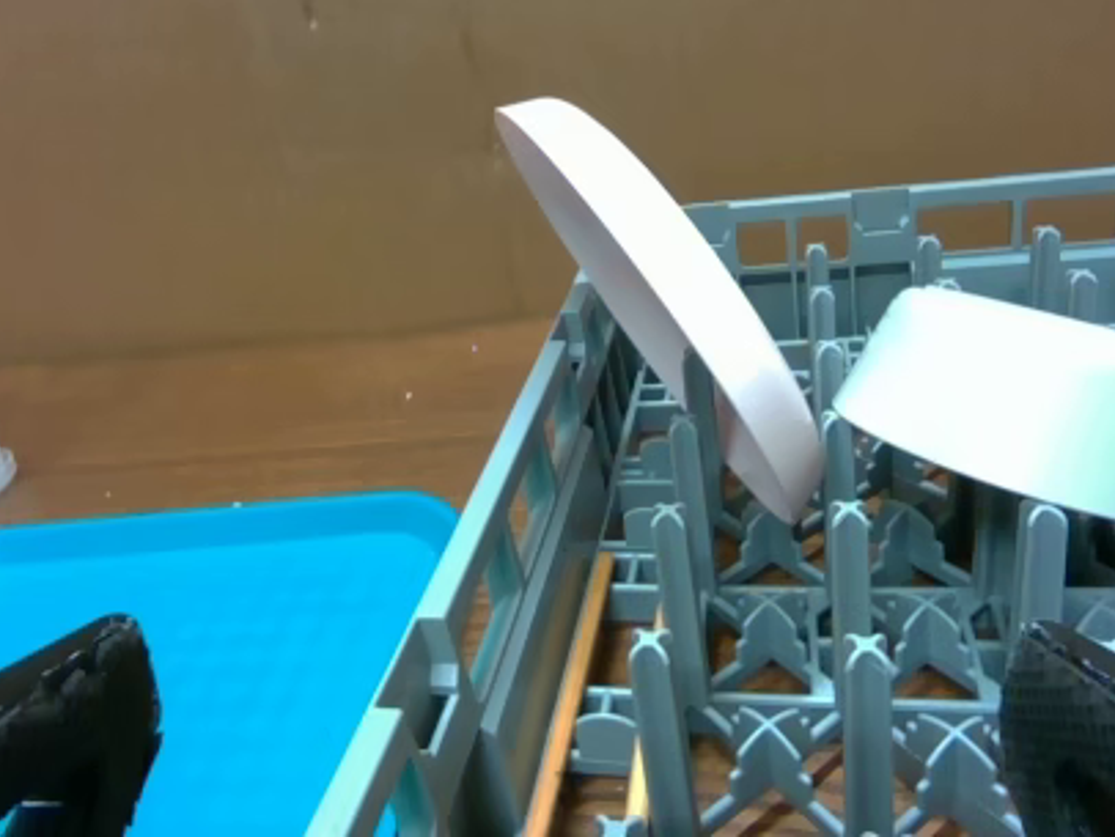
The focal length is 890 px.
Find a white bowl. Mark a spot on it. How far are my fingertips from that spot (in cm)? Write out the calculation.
Where the fingertips would meet: pixel (572, 667), depth: about 9.5 cm
White bowl: pixel (1042, 402), depth: about 24.8 cm
Ahead = object depth - fingertip depth = 24.8 - 9.5 = 15.3 cm
Right of the fingertips: about 13.1 cm
Down from the fingertips: about -1.7 cm
Distance = sqrt(ahead^2 + right^2 + down^2) = sqrt(15.3^2 + 13.1^2 + (-1.7)^2) = 20.2 cm
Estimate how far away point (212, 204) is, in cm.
64.5
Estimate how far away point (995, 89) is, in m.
0.543
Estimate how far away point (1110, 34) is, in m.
0.523
